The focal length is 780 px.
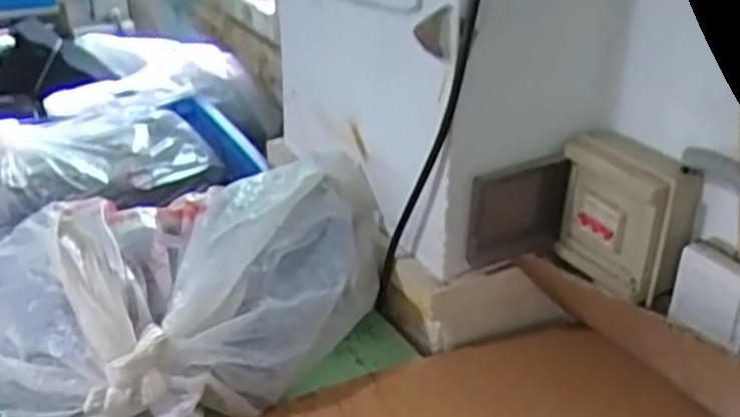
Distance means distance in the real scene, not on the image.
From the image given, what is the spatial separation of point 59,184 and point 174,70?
453mm

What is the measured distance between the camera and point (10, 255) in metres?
0.853

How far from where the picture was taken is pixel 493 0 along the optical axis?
73.6 cm

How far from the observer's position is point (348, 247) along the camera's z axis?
2.797ft

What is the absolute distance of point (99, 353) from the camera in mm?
682

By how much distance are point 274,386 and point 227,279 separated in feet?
0.387

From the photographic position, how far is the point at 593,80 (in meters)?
0.837

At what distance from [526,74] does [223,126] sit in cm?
79.0

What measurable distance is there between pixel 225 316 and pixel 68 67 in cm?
89.8

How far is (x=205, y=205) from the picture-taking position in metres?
0.914

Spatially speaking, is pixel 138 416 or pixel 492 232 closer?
pixel 138 416

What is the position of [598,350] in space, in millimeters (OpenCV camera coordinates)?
(264, 164, 902)

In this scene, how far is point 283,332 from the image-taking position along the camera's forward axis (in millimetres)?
768

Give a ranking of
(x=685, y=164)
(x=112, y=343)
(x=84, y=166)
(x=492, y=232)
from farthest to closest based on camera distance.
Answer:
(x=84, y=166) → (x=492, y=232) → (x=685, y=164) → (x=112, y=343)

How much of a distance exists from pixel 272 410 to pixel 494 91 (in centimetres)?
39.7

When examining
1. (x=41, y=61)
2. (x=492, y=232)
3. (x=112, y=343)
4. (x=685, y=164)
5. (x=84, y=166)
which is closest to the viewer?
(x=112, y=343)

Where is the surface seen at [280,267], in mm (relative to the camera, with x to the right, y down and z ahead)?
(-93, 61, 811)

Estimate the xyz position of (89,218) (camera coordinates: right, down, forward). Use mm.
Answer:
(-319, 11, 886)

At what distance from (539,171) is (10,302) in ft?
1.869

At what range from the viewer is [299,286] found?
819 millimetres

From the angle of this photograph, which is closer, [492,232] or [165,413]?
[165,413]

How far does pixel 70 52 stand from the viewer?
1.527 meters

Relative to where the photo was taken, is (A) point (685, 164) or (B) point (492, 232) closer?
(A) point (685, 164)
